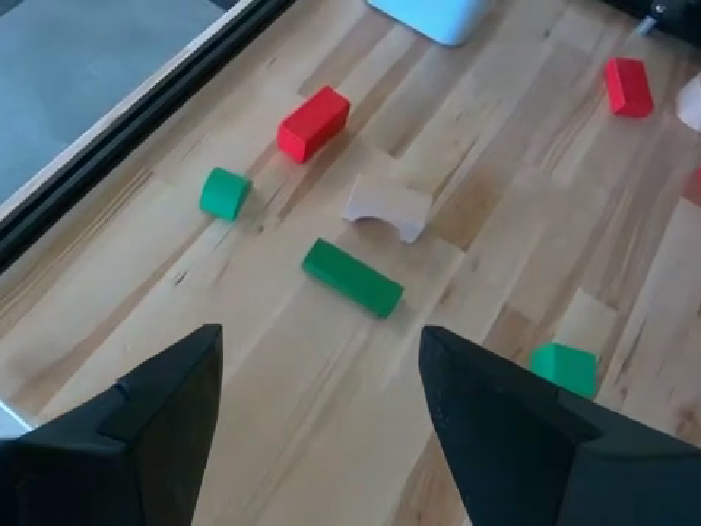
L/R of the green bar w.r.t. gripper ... right
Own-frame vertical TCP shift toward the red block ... up
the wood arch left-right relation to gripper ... right
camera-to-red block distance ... 39 cm
